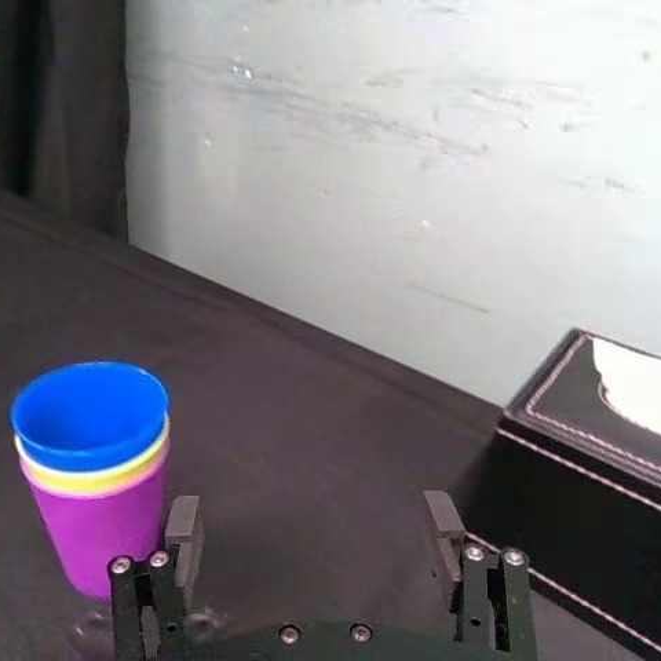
Tell me the width of the blue cup at (86, 416) in the real world. Measure in inches. 2.4 inches.
